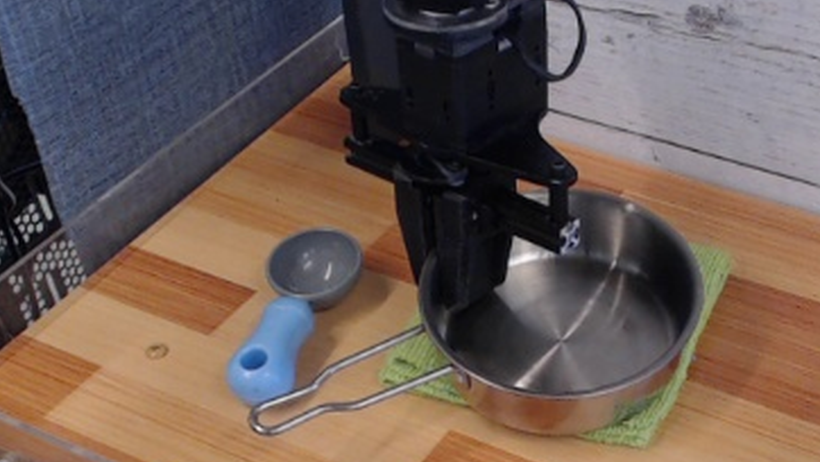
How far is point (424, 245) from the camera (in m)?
0.493
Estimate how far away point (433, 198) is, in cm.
48.6
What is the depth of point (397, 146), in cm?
49.4
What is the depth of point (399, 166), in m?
0.476
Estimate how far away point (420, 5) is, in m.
0.432
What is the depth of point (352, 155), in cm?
50.2
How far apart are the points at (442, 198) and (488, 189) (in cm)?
1.6
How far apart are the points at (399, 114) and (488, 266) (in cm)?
6.2
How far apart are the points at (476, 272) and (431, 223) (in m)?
0.026
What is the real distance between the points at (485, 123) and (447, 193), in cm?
2.7
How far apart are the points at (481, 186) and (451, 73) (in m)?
0.041
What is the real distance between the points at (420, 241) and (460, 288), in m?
0.022
